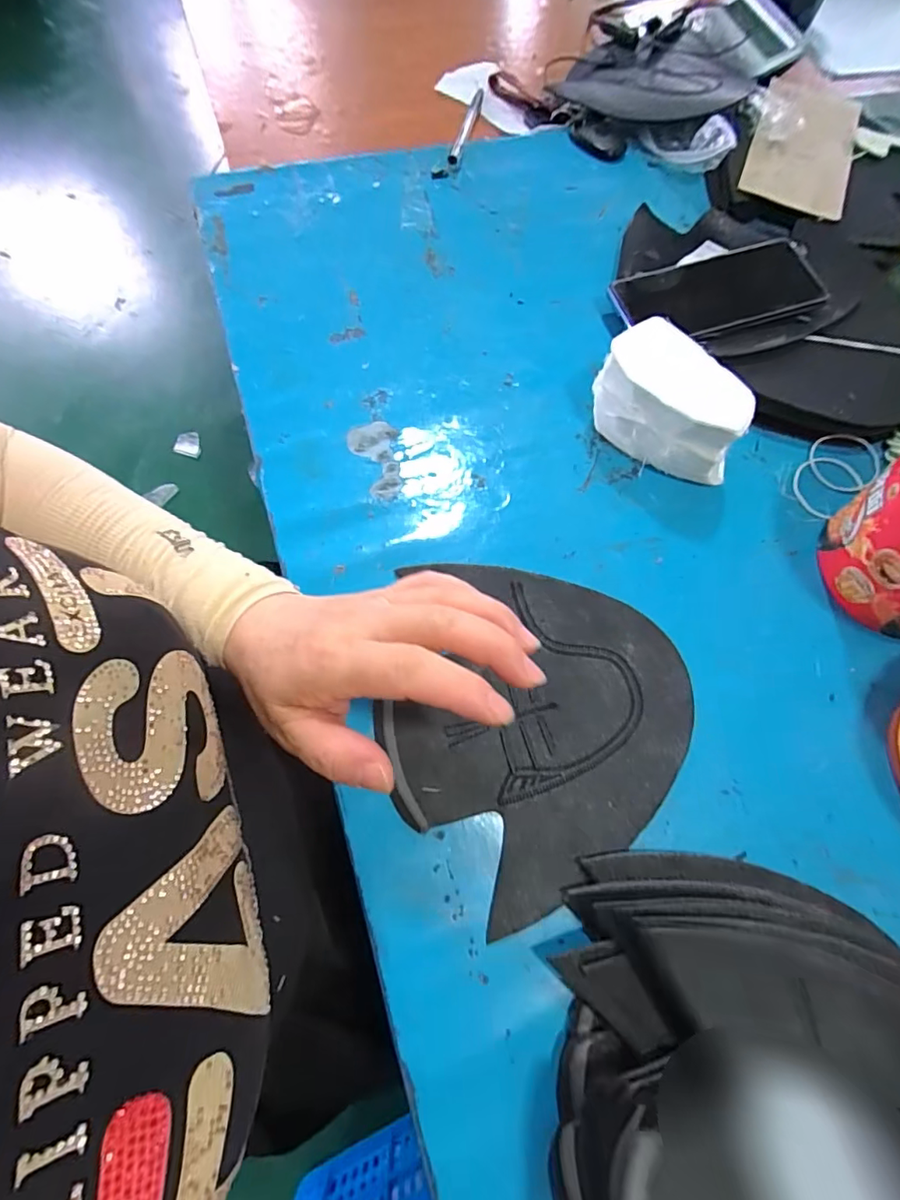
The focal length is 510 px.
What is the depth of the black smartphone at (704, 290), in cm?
40.4
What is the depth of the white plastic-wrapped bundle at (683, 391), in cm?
35.4
